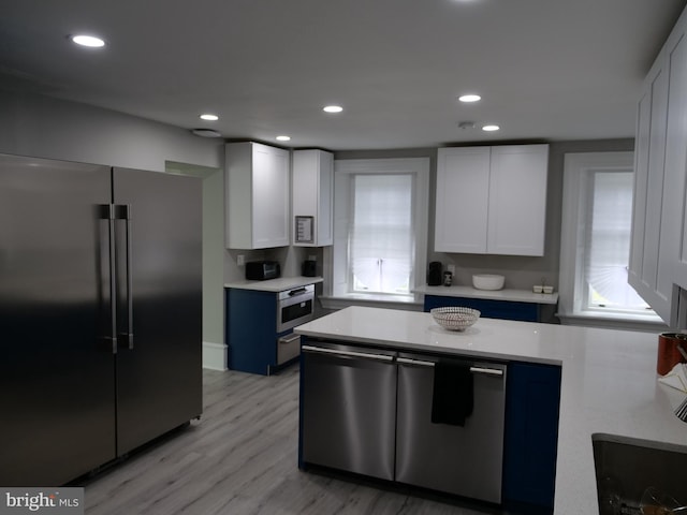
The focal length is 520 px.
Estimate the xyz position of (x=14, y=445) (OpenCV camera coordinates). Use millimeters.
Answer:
(-1602, 918, 2514)

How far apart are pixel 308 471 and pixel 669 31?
9.53 ft

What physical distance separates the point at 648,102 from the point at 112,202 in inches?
110

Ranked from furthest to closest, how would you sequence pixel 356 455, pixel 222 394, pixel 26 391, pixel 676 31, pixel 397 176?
pixel 397 176
pixel 222 394
pixel 356 455
pixel 26 391
pixel 676 31

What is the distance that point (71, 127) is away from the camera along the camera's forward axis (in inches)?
134

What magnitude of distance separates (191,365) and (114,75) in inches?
77.3

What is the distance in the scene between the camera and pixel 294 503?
2836 millimetres

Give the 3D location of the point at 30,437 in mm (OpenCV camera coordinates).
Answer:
(-1567, 900, 2584)

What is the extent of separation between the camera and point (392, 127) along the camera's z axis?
423 cm

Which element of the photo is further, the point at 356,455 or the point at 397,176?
the point at 397,176

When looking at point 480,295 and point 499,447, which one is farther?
point 480,295

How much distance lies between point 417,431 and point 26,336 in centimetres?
207

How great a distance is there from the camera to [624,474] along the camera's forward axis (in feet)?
5.34

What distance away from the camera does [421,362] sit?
9.16 ft

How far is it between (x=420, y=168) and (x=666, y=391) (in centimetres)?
378

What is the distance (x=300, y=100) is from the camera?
10.8ft

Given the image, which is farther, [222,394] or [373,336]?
[222,394]

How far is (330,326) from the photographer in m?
3.12

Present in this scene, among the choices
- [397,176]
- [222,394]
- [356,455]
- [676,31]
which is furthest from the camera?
[397,176]

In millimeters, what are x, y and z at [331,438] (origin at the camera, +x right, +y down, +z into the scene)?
(-73, 1075, 3068)

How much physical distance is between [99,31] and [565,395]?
237cm

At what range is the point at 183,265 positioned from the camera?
349cm

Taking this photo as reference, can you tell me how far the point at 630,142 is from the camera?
4707 mm
